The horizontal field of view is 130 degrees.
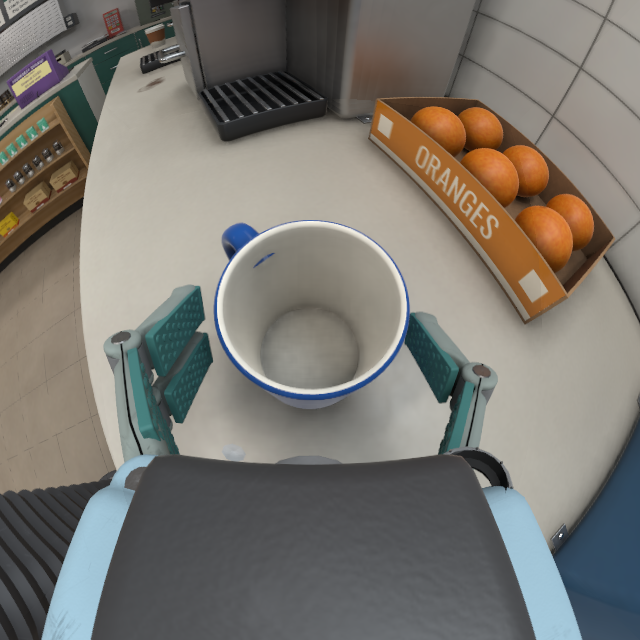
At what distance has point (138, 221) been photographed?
0.240 m

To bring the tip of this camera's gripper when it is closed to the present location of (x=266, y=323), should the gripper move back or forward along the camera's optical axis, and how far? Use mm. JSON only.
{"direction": "forward", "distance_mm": 55}

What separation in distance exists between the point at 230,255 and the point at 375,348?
0.101m

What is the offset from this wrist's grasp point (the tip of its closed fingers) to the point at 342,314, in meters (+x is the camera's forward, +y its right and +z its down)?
(0.063, 0.022, -0.011)

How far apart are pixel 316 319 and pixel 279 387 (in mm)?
109

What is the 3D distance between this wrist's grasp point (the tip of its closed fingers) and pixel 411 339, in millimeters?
52

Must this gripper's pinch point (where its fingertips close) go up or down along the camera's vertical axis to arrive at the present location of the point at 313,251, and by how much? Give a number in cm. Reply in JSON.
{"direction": "up", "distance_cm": 4.2}

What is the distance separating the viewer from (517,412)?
0.613ft

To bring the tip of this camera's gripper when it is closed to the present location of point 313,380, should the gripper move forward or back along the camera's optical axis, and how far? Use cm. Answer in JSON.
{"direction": "forward", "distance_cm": 5.3}

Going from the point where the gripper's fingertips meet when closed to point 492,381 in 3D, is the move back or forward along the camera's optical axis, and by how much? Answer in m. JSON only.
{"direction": "back", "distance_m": 0.046}

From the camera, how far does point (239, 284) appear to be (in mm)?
125

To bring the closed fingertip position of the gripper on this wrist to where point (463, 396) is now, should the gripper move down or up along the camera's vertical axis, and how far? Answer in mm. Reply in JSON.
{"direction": "down", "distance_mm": 18}

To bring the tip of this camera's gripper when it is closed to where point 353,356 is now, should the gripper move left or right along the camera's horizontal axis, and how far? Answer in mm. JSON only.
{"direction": "right", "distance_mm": 29}

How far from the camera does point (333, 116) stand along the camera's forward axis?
0.320m

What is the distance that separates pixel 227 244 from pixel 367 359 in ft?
0.336

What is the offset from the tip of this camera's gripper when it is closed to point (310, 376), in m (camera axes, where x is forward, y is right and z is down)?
(0.054, 0.000, 0.031)

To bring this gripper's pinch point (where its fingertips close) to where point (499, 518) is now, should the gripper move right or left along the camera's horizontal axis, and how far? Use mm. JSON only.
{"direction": "right", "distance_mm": 35}

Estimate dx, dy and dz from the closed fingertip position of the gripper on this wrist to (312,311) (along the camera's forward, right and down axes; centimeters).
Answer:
(7.1, 0.1, -1.3)

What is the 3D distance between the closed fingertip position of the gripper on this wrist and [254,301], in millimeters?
39

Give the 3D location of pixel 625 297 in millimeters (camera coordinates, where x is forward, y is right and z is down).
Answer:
(245, 463, -34)
